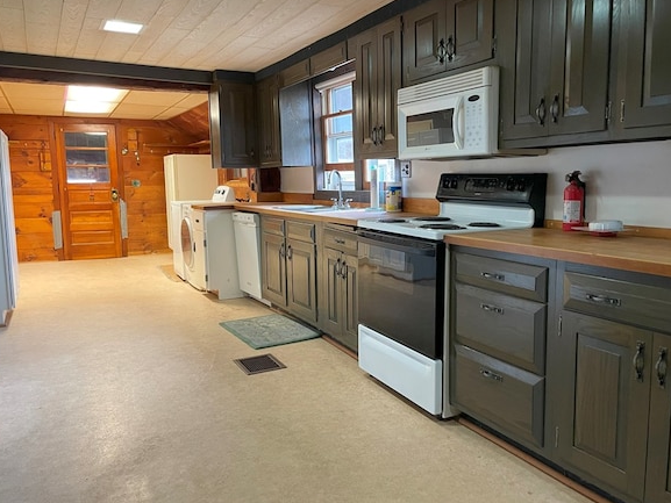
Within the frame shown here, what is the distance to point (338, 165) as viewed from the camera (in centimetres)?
471

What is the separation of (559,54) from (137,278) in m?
5.46

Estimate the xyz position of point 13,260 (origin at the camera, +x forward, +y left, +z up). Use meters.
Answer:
(4.71, 2.88, -0.08)

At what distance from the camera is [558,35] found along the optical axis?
2.14 metres

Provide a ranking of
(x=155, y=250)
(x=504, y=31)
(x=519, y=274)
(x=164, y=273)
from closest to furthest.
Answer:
(x=519, y=274) → (x=504, y=31) → (x=164, y=273) → (x=155, y=250)

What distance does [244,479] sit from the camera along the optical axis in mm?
2060

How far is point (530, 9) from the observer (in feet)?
7.40

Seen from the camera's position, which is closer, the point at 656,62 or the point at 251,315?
the point at 656,62

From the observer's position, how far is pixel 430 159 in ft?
10.6

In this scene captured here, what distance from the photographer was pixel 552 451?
1948 millimetres

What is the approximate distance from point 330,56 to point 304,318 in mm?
1979

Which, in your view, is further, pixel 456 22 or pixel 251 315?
pixel 251 315

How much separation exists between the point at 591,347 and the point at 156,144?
769 centimetres

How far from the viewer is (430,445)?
2294 mm

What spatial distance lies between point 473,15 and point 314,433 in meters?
2.14

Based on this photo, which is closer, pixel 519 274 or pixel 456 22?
pixel 519 274

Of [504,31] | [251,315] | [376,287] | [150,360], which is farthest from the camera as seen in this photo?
[251,315]

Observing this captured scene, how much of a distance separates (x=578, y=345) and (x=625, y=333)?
19cm

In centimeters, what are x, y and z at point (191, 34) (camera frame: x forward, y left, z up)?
(378, 104, 156)

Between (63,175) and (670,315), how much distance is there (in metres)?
8.07

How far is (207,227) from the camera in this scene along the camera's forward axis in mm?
5097

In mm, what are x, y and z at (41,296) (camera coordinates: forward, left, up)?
(5364, 2998, -462)

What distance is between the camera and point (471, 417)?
2468mm
